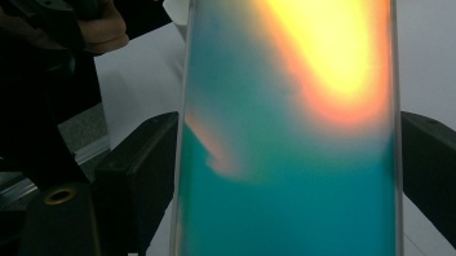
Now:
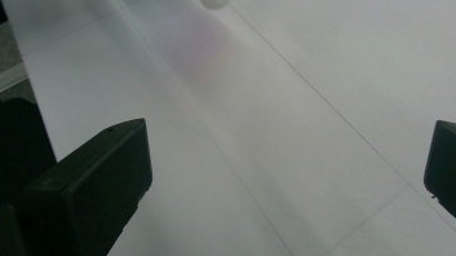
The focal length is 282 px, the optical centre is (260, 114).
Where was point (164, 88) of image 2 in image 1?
hidden
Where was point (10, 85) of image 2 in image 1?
[93, 156]
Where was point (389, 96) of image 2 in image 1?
hidden
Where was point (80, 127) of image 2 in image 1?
hidden
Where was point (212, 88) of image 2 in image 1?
hidden
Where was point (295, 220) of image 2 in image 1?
out of view
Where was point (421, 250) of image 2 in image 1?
out of view
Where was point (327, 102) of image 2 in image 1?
hidden
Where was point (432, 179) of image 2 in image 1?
on the gripper
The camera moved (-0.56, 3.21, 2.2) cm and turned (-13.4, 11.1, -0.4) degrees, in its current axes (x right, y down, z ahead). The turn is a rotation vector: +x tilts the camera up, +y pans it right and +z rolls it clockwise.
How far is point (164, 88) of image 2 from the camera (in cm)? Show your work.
In image 1: hidden, so can't triangulate
Depth by eye ≈ 24.6 cm
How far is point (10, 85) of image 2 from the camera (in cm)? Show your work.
In image 1: (93, 156)
Lens distortion: small
Corrected for the turn = (93, 156) rotated by (13.4, -11.1, 0.4) degrees = (10, 89)
Parallax in y = 89 − 85 = 4 px, too small to triangulate
Depth by eye ≈ 144.6 cm
